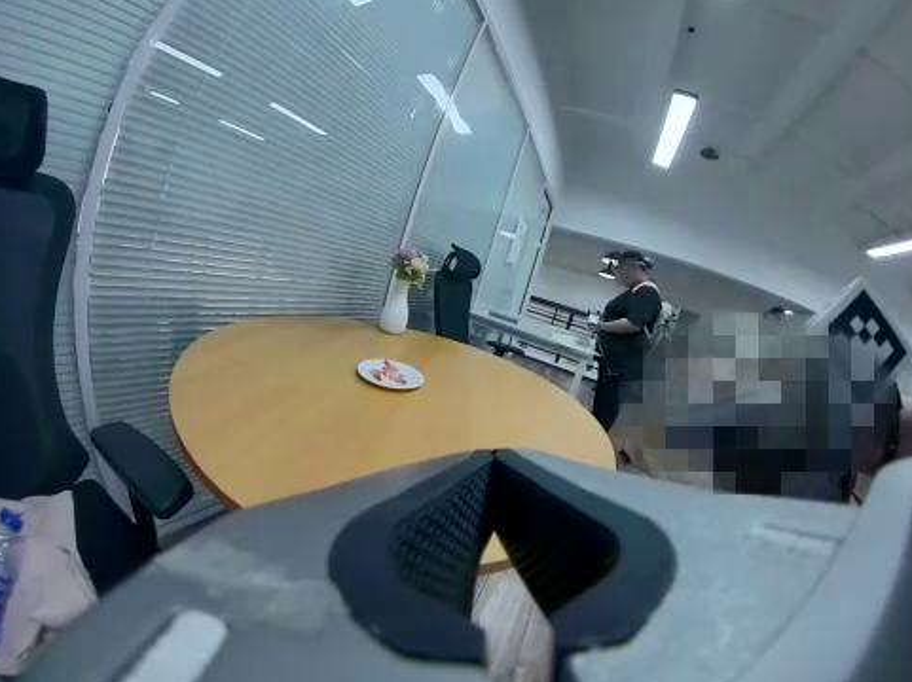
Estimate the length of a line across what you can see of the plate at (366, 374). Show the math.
Actual size ≈ 14.9 cm
Opposite edges: (355, 369), (422, 380)
Size in the image = √((422 − 355)² + (380 − 369)²) = 68 px
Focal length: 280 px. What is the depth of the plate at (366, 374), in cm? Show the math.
Distance from the camera = focal length × actual size / size in the image = 280 × 14.9 / 68 = 61.4 cm
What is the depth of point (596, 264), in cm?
409.0
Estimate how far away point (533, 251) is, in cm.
352.0
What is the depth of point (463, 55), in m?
1.15
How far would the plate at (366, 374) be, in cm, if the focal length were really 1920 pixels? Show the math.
Distance from the camera = focal length × actual size / size in the image = 1920 × 14.9 / 68 = 420.7 cm
